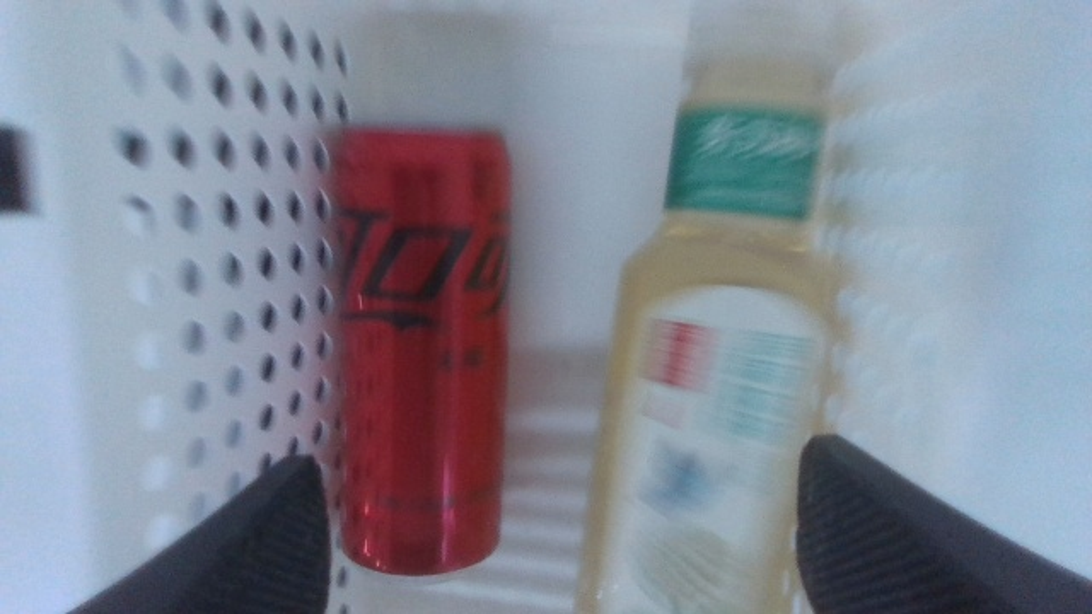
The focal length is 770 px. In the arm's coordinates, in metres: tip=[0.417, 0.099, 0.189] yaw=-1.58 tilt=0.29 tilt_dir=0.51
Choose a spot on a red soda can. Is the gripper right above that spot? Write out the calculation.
Red soda can: pixel (418, 348)
Where the gripper would land: (626, 342)
Offset right in the image ≈ -0.057 m
Offset up in the image ≈ 0.007 m
Image right, in the arm's axes = (cos(yaw), sin(yaw)) = (cos(-1.58), sin(-1.58)) = (-0.009, -1.000)
Image up, in the arm's axes = (-sin(yaw), cos(yaw)) = (1.000, -0.009)
Move = offset right × image right + offset up × image up = -0.057 × (-0.009, -1.000) + 0.007 × (1.000, -0.009) = (0.008, 0.057) m
Goal = tip + move = (0.417, 0.099) + (0.008, 0.057) = (0.425, 0.156) m
Distance to move = √(0.008² + 0.057²) = 0.058 m
Lined up (within 0.02 m)? 0.058 ≥ 0.02, so no
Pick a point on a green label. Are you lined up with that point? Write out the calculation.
Green label: pixel (744, 162)
Where the gripper would land: (626, 342)
Offset right in the image ≈ 0.035 m
Offset up in the image ≈ 0.057 m
Image right, in the arm's axes = (cos(yaw), sin(yaw)) = (cos(-1.58), sin(-1.58)) = (-0.009, -1.000)
Image up, in the arm's axes = (-sin(yaw), cos(yaw)) = (1.000, -0.009)
Move = offset right × image right + offset up × image up = 0.035 × (-0.009, -1.000) + 0.057 × (1.000, -0.009) = (0.057, -0.036) m
Goal = tip + move = (0.417, 0.099) + (0.057, -0.036) = (0.474, 0.063) m
Distance to move = √(0.057² + (-0.036)²) = 0.067 m
Lined up (within 0.02 m)? 0.067 ≥ 0.02, so no
